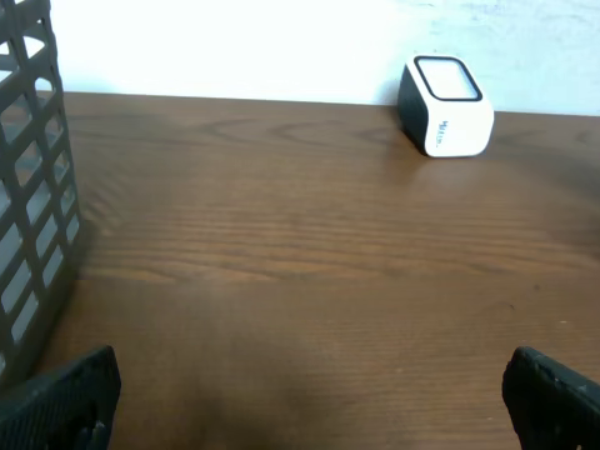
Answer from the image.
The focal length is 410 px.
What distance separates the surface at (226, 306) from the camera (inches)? Depth: 11.3 in.
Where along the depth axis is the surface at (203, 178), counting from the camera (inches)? I'd say 16.1 in.
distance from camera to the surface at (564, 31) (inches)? Approximately 22.2 in.
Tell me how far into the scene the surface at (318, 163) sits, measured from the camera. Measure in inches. 17.9 in, roughly.
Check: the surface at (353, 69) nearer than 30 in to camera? Yep.
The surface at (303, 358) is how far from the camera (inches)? I'd say 10.2 in.
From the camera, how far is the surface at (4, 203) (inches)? Somewhere near 7.4 in.
